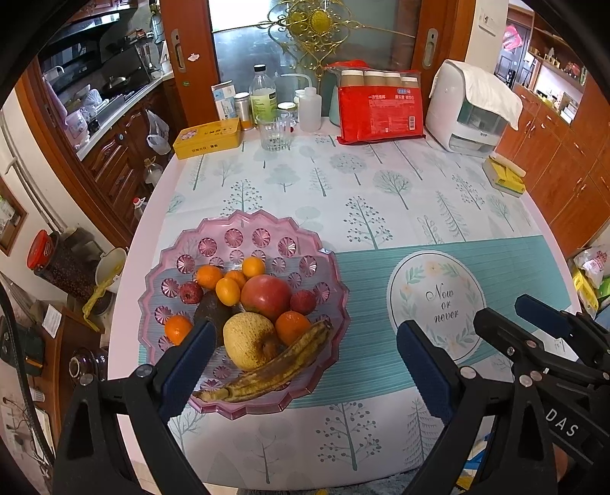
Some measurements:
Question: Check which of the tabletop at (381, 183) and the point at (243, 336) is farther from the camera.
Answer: the tabletop at (381, 183)

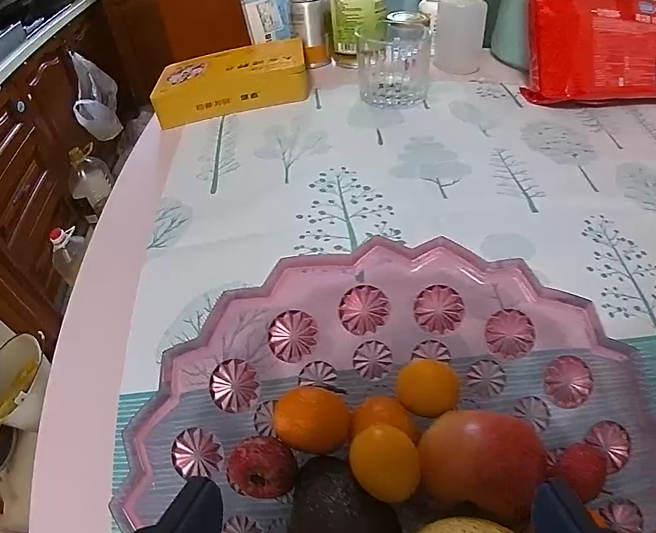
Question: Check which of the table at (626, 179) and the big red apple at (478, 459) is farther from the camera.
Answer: the table

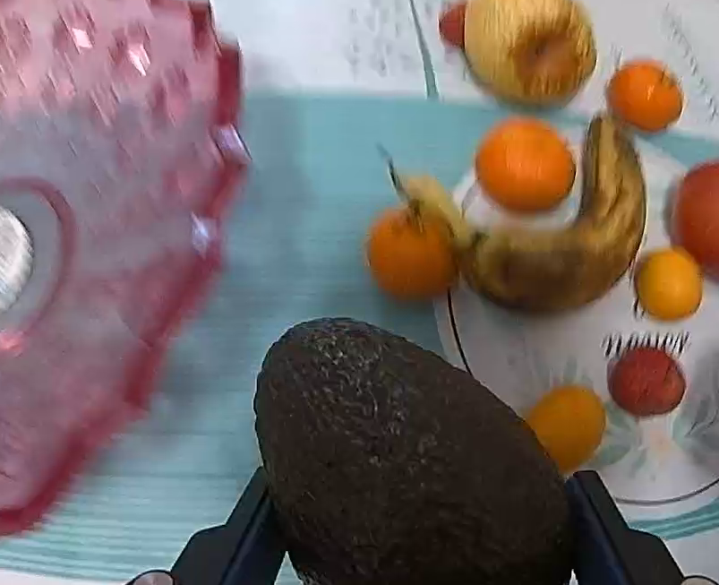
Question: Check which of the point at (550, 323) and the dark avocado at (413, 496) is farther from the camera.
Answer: the point at (550, 323)

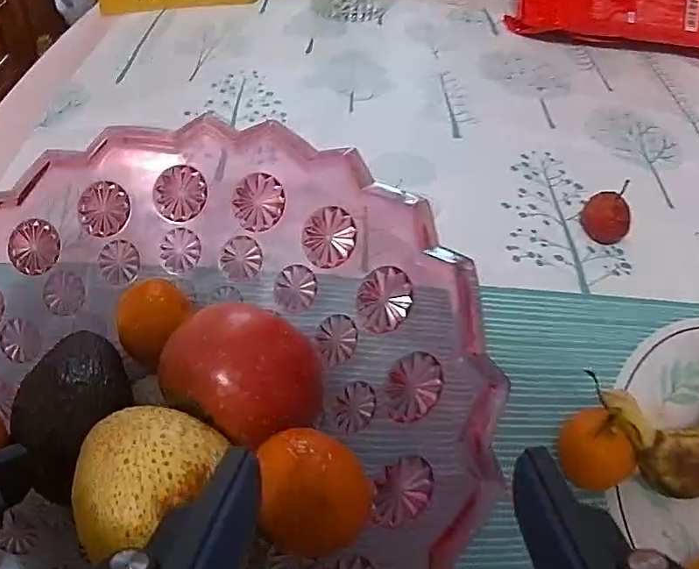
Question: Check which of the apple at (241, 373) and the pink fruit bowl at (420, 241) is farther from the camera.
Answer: the pink fruit bowl

